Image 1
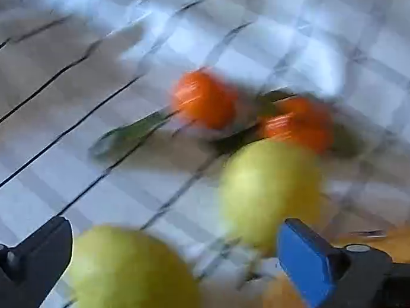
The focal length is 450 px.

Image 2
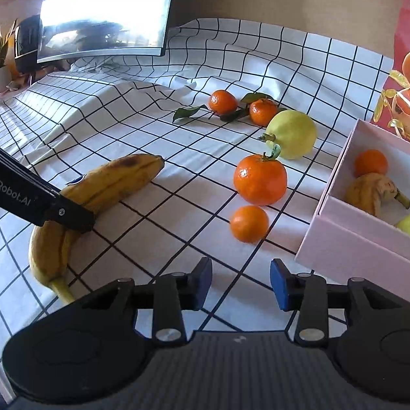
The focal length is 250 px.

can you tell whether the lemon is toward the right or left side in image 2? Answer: right
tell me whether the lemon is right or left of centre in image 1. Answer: left
